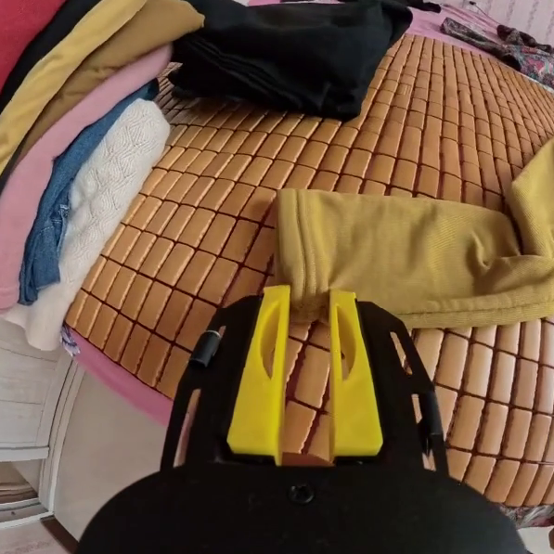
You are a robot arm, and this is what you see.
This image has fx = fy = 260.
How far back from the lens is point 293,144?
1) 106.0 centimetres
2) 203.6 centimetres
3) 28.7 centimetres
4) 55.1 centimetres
3) 28.7 centimetres

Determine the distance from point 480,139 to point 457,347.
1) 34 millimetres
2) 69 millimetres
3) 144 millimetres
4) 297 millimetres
4) 297 millimetres

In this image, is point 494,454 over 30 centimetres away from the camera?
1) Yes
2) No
2) No

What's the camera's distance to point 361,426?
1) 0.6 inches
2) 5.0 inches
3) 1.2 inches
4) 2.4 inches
4) 2.4 inches

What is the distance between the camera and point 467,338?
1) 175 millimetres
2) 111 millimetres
1) 175 millimetres

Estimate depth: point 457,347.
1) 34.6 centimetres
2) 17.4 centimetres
2) 17.4 centimetres

